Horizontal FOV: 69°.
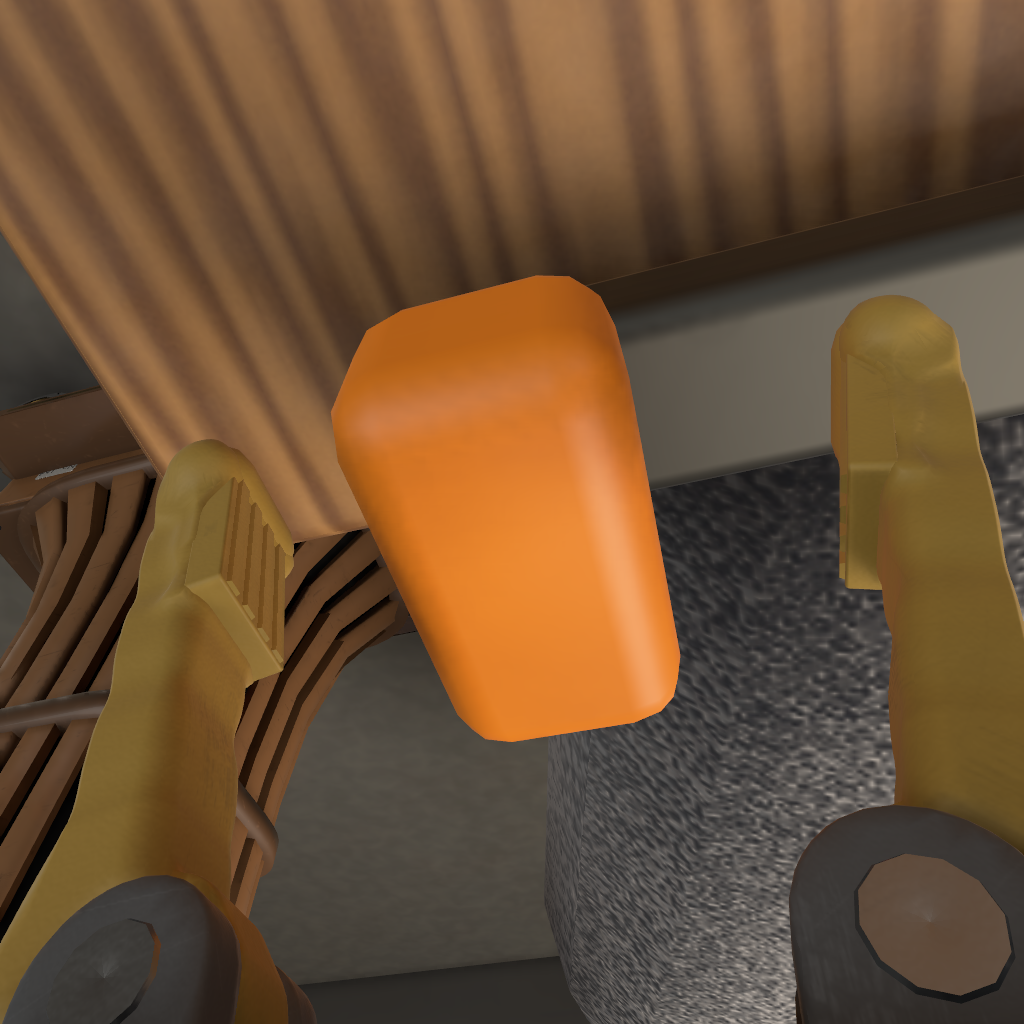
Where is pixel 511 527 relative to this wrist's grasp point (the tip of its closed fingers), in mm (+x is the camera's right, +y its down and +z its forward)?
(-4, 16, -14)

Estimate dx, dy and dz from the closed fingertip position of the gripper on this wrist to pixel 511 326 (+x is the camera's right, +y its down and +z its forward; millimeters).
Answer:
(-4, -16, -19)

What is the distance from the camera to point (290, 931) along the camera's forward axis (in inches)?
75.17

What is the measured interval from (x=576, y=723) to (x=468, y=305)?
8.5 cm

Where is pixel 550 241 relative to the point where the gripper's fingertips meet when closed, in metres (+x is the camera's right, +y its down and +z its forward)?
(0.006, -0.057, 0.057)

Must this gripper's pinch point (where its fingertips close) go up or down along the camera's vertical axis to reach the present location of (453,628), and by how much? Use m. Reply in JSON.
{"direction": "down", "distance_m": 0.034}

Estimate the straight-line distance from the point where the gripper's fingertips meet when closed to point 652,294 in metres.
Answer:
0.051

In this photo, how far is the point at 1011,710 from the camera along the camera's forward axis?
0.207 ft

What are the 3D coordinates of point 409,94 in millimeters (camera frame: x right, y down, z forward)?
(-24, -97, 173)

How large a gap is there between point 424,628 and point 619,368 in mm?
60

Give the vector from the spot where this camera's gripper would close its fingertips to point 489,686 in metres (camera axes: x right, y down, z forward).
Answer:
(-0.008, 0.047, 0.009)

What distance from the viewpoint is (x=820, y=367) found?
16.4cm

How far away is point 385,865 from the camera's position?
5.627 ft

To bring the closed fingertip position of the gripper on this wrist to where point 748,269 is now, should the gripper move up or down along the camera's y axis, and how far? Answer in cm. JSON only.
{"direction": "up", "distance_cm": 3.9}

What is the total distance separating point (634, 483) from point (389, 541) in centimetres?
4.2

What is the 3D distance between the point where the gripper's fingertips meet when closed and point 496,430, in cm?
2.5

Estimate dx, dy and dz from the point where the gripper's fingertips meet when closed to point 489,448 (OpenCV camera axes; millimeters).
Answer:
(-7, 3, -23)

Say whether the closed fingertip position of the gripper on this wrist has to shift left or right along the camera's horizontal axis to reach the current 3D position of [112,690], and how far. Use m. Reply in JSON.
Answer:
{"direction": "left", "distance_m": 0.055}

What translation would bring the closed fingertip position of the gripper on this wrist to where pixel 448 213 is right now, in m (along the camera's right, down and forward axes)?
(-0.020, -0.062, 0.053)

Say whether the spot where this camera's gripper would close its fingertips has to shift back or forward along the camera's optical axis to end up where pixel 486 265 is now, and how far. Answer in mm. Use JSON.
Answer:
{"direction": "forward", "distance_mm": 61}
